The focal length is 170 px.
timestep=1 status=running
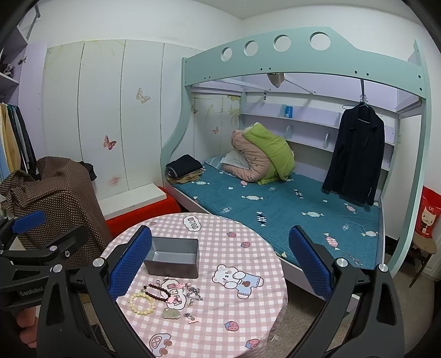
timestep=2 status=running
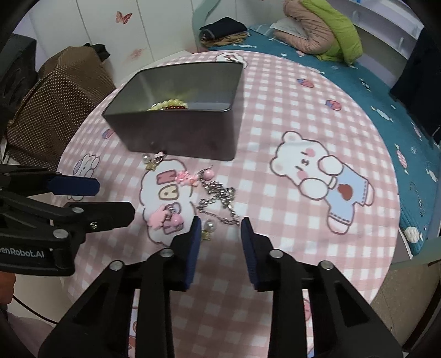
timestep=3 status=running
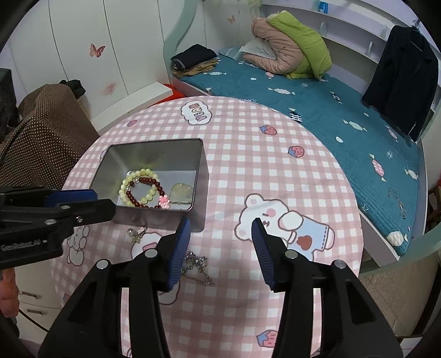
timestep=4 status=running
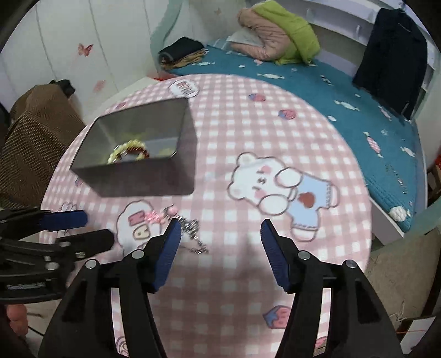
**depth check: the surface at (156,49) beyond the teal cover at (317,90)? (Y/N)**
Y

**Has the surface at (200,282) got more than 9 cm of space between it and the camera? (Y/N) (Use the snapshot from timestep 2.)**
Y

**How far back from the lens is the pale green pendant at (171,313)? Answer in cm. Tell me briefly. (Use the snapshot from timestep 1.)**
Roughly 28.5 cm.

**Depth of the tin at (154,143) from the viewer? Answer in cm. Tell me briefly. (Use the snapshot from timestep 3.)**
About 20.6 cm.

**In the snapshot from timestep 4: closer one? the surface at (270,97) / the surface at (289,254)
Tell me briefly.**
The surface at (289,254), it seems.

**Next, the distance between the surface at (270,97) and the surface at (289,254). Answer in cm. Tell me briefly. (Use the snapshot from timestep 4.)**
Estimated: 28.2 cm.

